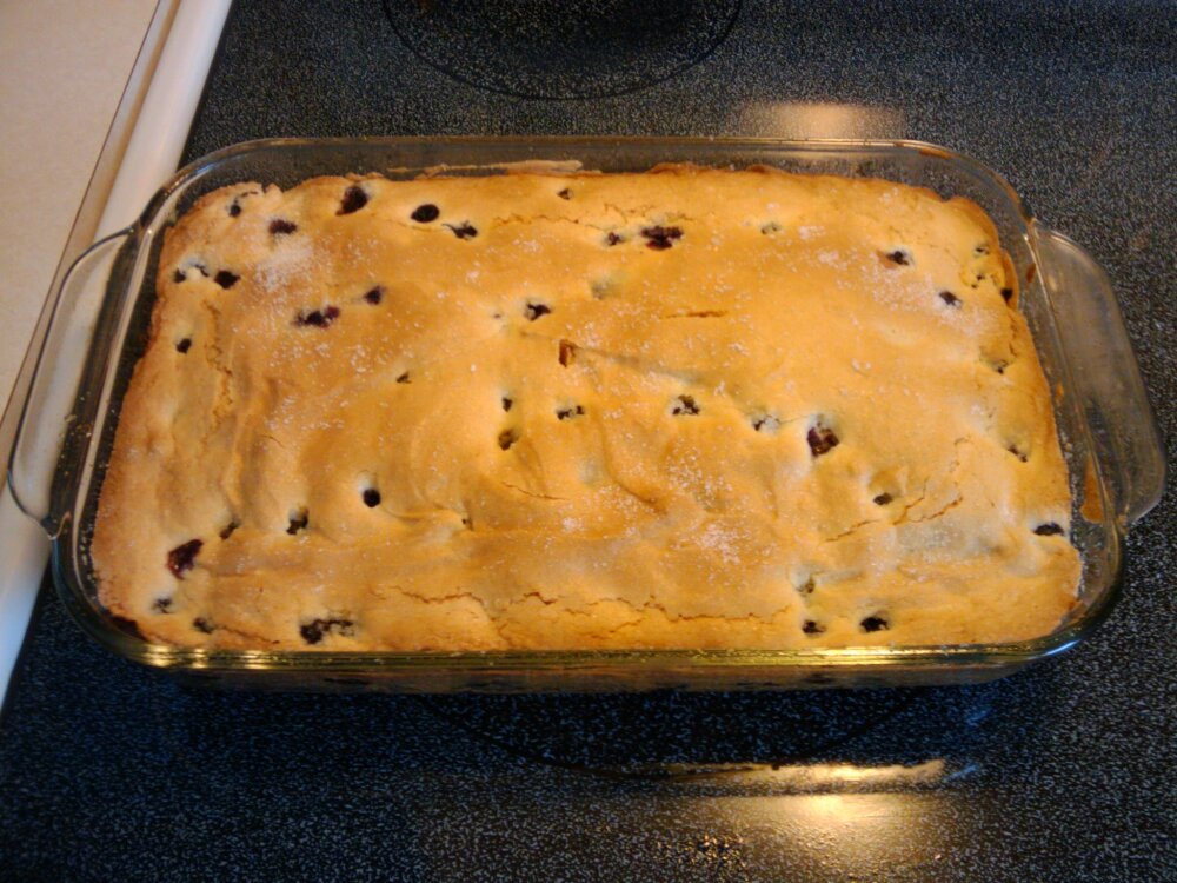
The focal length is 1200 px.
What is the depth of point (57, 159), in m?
0.508
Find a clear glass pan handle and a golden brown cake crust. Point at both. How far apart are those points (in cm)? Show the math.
Clear glass pan handle: at (1103, 373), depth ≈ 41.0 cm
Golden brown cake crust: at (587, 420), depth ≈ 39.5 cm
Offset across the image ≈ 17.7 cm
Depth offset = 41.0 − 39.5 = 1.5 cm
Straight-line distance = √(offset across the image² + depth offset²) = √(17.7² + 1.5²) = 17.8 cm
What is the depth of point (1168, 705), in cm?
39.5
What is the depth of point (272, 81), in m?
0.520
